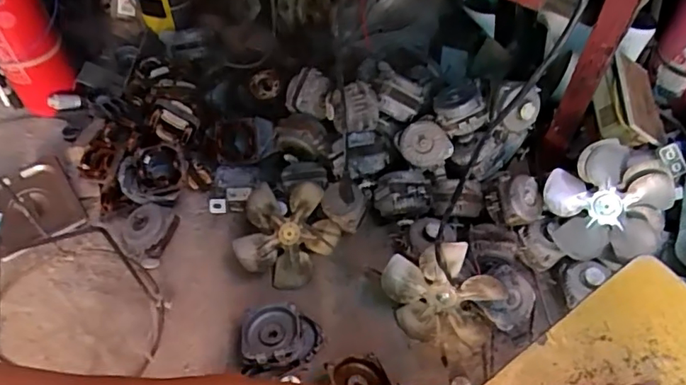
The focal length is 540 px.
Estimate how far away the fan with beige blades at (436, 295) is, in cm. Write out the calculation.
Edge pixels: (383, 291), (507, 291)
Actual size ≈ 19.3 cm
Size in pixels = 507 − 383 = 124 px
Depth = focal length × actual size / size in pixels = 540 × 19.3 / 124 = 84.0 cm
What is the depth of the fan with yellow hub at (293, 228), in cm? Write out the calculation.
Edge pixels: (232, 241), (338, 241)
Actual size ≈ 18.0 cm
Size in pixels = 338 − 232 = 106 px
Depth = focal length × actual size / size in pixels = 540 × 18.0 / 106 = 91.7 cm
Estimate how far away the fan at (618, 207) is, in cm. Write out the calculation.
Edge pixels: (543, 199), (676, 199)
Actual size ≈ 21.4 cm
Size in pixels = 676 − 543 = 133 px
Depth = focal length × actual size / size in pixels = 540 × 21.4 / 133 = 86.9 cm
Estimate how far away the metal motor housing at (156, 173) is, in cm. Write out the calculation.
Edge pixels: (117, 174), (184, 174)
Actual size ≈ 11.9 cm
Size in pixels = 184 − 117 = 67 px
Depth = focal length × actual size / size in pixels = 540 × 11.9 / 67 = 95.9 cm
